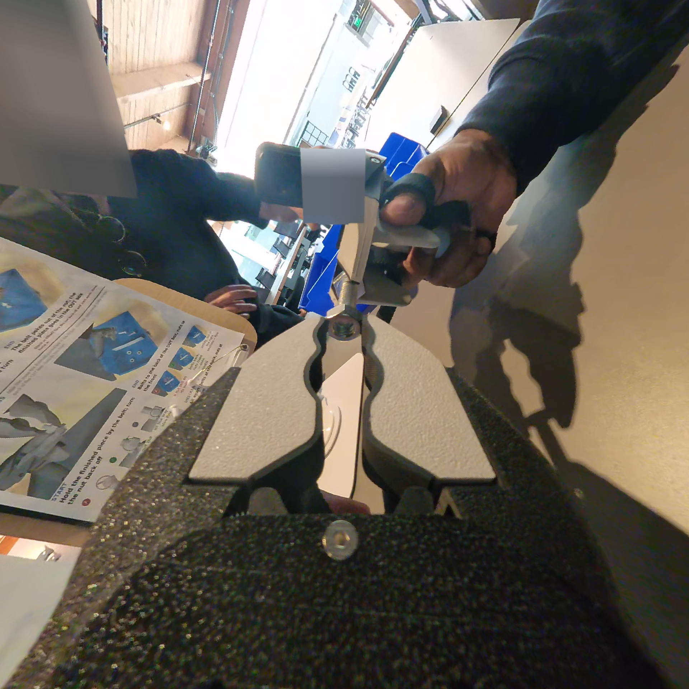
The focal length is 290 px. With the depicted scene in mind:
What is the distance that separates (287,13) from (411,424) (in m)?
6.765

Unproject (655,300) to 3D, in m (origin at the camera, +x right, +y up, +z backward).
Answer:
(0.170, 0.024, -0.158)

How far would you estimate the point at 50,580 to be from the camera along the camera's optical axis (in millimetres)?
4178

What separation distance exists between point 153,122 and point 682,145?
252.99 inches

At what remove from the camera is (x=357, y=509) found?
0.121 meters

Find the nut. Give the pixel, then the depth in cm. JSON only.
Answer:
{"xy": [343, 329], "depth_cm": 13.9}

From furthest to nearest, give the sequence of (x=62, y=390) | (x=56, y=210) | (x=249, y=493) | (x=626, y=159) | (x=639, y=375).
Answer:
1. (x=56, y=210)
2. (x=62, y=390)
3. (x=626, y=159)
4. (x=639, y=375)
5. (x=249, y=493)

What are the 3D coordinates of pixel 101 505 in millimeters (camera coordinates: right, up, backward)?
(-248, -165, -295)

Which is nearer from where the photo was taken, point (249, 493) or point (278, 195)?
point (249, 493)

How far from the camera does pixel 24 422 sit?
304mm

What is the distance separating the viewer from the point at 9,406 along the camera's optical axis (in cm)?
30.5

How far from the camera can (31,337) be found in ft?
1.142

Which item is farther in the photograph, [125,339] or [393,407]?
[125,339]

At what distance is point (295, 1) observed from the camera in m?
4.353

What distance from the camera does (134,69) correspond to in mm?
3754

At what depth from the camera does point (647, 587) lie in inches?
4.61

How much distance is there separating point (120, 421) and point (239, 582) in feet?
1.294

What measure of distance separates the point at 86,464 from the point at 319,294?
36.7cm

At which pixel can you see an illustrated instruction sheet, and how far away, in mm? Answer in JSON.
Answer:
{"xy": [93, 365], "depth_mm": 363}
